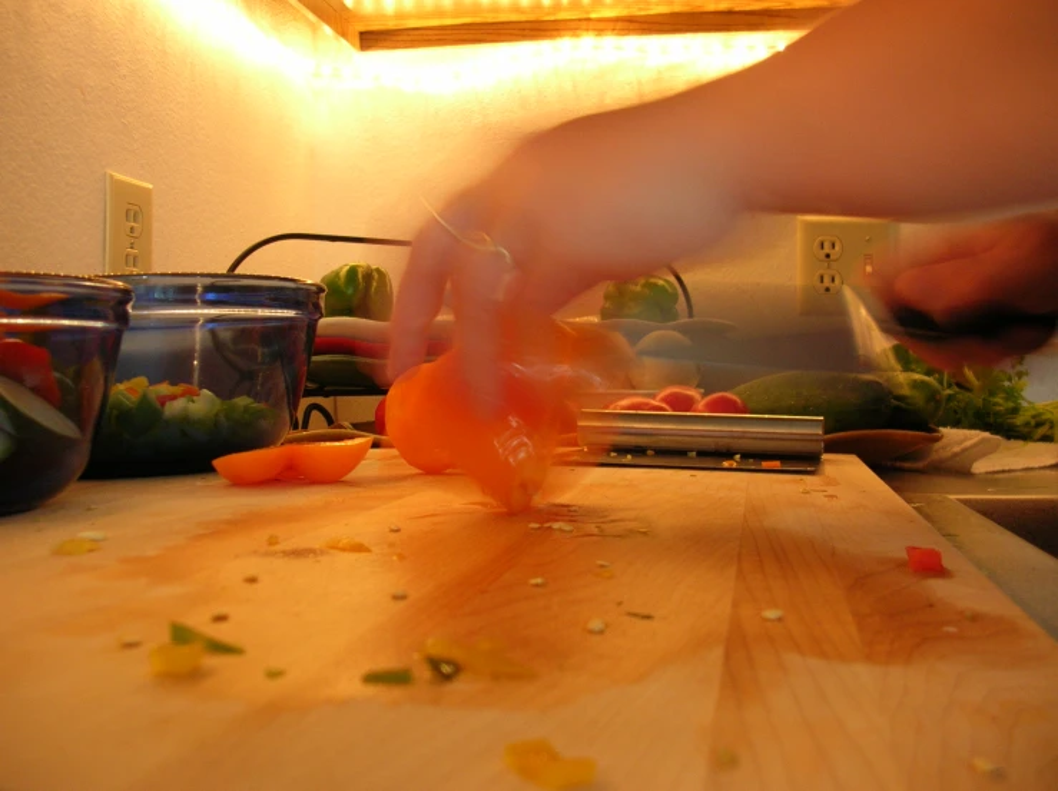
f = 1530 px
Prompt: Longest visible extent of the outlet cover plate seen at 128,226?
a. 0.10 m
b. 0.03 m
c. 0.05 m
d. 0.20 m
Response: a

Prompt: The outlet cover plate seen at 128,226 — depth?
a. 2.73 m
b. 1.62 m
Response: b

